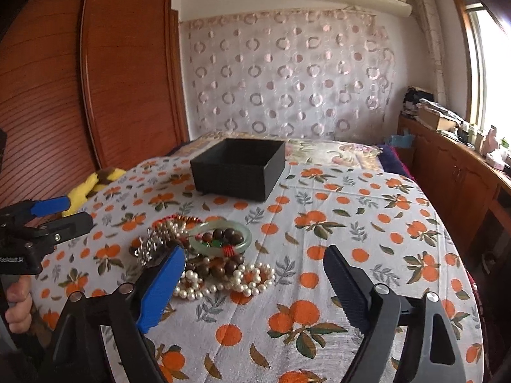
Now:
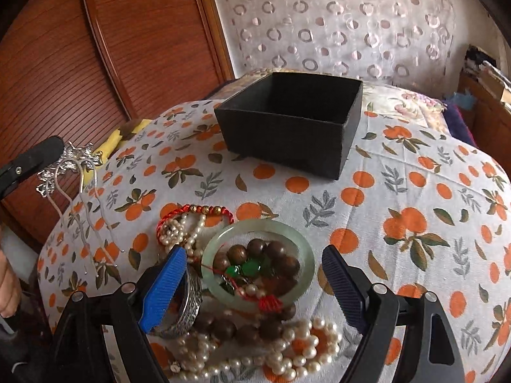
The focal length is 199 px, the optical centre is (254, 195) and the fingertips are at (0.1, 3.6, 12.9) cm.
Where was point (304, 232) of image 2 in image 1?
[246, 226]
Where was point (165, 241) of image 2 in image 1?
[159, 240]
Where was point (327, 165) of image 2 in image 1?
[257, 193]
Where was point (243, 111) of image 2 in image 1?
[207, 163]
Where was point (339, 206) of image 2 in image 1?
[266, 214]
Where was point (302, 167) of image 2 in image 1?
[243, 196]
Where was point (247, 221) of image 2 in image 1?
[212, 222]
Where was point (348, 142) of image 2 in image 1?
[272, 180]
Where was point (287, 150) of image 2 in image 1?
[234, 186]
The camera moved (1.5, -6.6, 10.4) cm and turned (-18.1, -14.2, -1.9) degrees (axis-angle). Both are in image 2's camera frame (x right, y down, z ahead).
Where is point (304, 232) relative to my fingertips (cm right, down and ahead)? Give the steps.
Match in image 1: (246, 226)
Lens distortion: small
Corrected for the turn = (246, 226) rotated by (18.1, 14.2, 1.9) degrees = (296, 163)
Parallax in y = 163 - 232 = -69 px
Pixels from centre = 163 - 195 = -32 px
Depth = (focal length * move down - pixels from centre * move ahead) / parallax = (199 * (-6.6) - (-32) * 10.4) / (-69) = (-1313.4 - (-332.8)) / (-69) = -980.6 / (-69) = 14.2 cm
Right of the camera = (x - centre x) * depth / focal length = (304 - 254) * 14.2 / 199 = 3.6 cm
Down from the camera = (y - centre y) * depth / focal length = (232 - 195) * 14.2 / 199 = 2.6 cm
From the fingertips = (right, down, depth) - fingertips = (3.6, 2.6, 14.2) - (0.1, 3.6, 12.9) = (3.5, -1.0, 1.3) cm
Is that point where the fingertips would close? maybe
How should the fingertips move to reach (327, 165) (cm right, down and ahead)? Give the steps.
Match in image 1: (257, 193)
Lens distortion: small
Corrected for the turn = (257, 193) rotated by (18.1, 14.2, 1.9) degrees = (311, 127)
Parallax in y = 127 - 165 = -38 px
Pixels from centre = 127 - 195 = -68 px
Depth = (focal length * move down - pixels from centre * move ahead) / parallax = (199 * (-6.6) - (-68) * 10.4) / (-38) = (-1313.4 - (-707.2)) / (-38) = -606.2 / (-38) = 16.0 cm
Right of the camera: about 6.2 cm
Down from the camera: about -2.6 cm
From the fingertips = (right, down, depth) - fingertips = (6.2, -2.6, 16.0) - (0.1, 3.6, 12.9) = (6.1, -6.2, 3.1) cm
Is that point where the fingertips would close? no
